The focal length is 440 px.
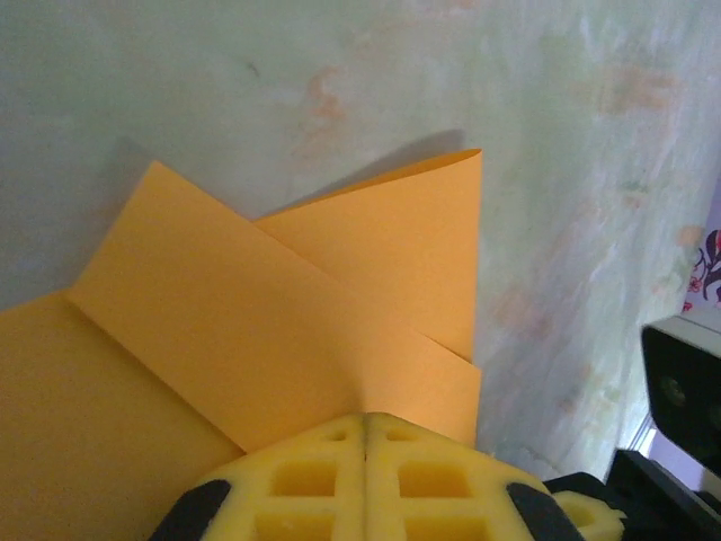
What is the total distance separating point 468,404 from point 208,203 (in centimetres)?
9.9

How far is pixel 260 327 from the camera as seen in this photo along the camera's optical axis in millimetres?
68

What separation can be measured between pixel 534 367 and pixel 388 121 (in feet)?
0.424

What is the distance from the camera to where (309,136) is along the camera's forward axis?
68 millimetres

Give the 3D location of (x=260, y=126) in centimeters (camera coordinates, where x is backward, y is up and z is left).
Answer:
(-6.1, 2.0, 1.4)

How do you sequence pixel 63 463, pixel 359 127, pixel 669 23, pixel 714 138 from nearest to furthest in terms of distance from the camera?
1. pixel 63 463
2. pixel 359 127
3. pixel 669 23
4. pixel 714 138

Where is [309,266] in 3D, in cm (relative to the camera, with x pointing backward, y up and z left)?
(-7.2, 0.1, 0.8)

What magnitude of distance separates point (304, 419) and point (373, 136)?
0.170 ft

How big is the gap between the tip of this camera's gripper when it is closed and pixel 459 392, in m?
0.037

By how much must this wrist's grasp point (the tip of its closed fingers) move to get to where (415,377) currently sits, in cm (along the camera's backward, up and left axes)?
(-0.7, 0.5, -1.2)

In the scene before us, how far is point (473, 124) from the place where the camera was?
10.0cm

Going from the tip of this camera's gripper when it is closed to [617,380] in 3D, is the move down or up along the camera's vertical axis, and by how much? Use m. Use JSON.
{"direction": "down", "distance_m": 0.049}

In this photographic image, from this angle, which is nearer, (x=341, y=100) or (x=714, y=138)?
(x=341, y=100)

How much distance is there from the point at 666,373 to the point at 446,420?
0.082 meters

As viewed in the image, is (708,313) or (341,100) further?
(708,313)

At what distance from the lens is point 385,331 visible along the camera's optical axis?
0.296 feet

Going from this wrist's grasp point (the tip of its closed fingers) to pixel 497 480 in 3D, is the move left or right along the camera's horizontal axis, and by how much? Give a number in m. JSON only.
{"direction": "right", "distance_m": 0.019}

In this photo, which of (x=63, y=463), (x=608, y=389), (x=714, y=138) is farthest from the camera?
(x=714, y=138)

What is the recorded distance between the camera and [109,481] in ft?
0.188

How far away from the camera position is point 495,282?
0.418 ft

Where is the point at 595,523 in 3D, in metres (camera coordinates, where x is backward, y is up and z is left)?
(-0.138, -0.080, -0.074)

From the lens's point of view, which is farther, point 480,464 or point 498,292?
point 498,292

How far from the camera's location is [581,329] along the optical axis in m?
0.210

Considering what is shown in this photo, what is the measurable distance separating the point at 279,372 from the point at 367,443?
2.0 centimetres

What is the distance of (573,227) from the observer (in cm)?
16.7

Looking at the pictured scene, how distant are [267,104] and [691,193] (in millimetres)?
414

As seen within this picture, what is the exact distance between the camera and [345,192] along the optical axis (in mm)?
75
